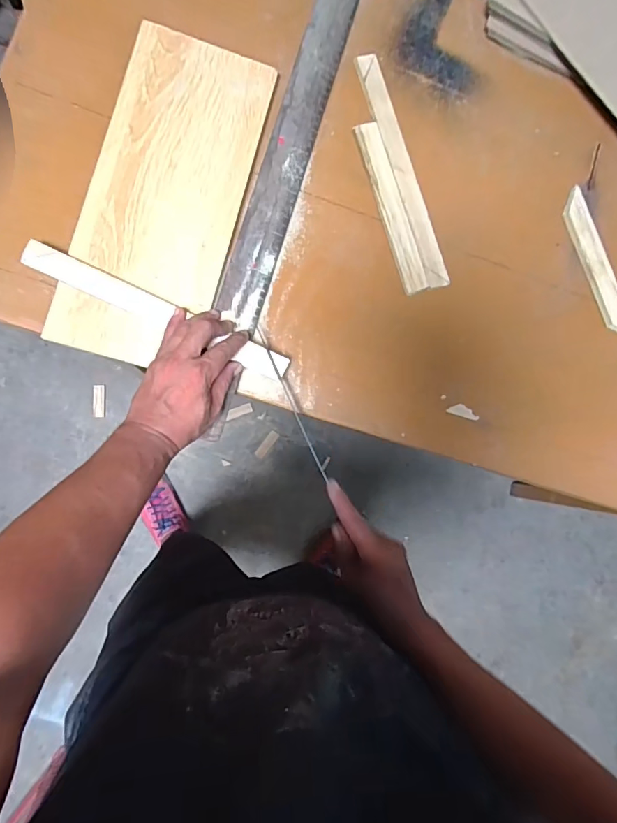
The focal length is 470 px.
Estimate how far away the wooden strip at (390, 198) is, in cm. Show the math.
Opposite edges: (364, 124), (418, 292)
True size: about 21.2 cm
Size in the image = sqrt((418 - 364)^2 + (292 - 124)^2) = 176 px
Depth = focal length * true size / size in the image = 470 * 21.2 / 176 = 56.6 cm
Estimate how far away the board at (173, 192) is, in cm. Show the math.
Opposite edges: (210, 43), (112, 359)
True size: about 36.4 cm
Size in the image = sqrt((210 - 112)^2 + (359 - 43)^2) = 331 px
Depth = focal length * true size / size in the image = 470 * 36.4 / 331 = 51.7 cm
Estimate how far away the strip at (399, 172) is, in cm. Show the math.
Opposite edges: (356, 59), (431, 289)
True size: about 29.4 cm
Size in the image = sqrt((431 - 356)^2 + (289 - 59)^2) = 242 px
Depth = focal length * true size / size in the image = 470 * 29.4 / 242 = 57.1 cm
